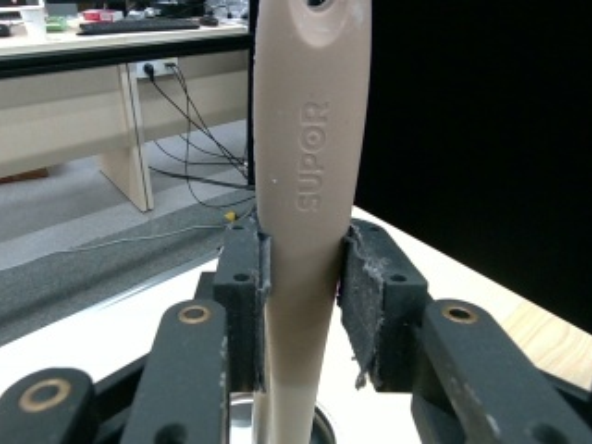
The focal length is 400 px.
[request] How far into the scene is the handle at <298, 185>, counting from the camera?
[1] 9.2 centimetres
[2] 13.4 centimetres
[3] 6.3 centimetres
[reply] 1
[request] how far between the spot at <250, 363> and the handle at <298, 185>
[1] 8.2 centimetres
[2] 4.0 centimetres
[reply] 2
[request] What's the range from the camera to the spot at <74, 417>?
[1] 2.3 centimetres
[2] 5.2 centimetres
[3] 3.4 centimetres
[reply] 2
[request] Does the gap between the lens and the spot at <398, 354> exceed 19 centimetres?
[1] Yes
[2] No
[reply] 2
[request] For this image, is the spot at <282, 324> less than 5 centimetres away from the camera?
[1] Yes
[2] No
[reply] 2
[request] Which is farther from the spot the photo was taken from, the spot at <480, 367> or the spot at <39, 235>?
[1] the spot at <39, 235>
[2] the spot at <480, 367>
[reply] 1
[request] is the spot at <250, 363> nearer to camera compared to the spot at <102, 245>
[1] No
[2] Yes
[reply] 2
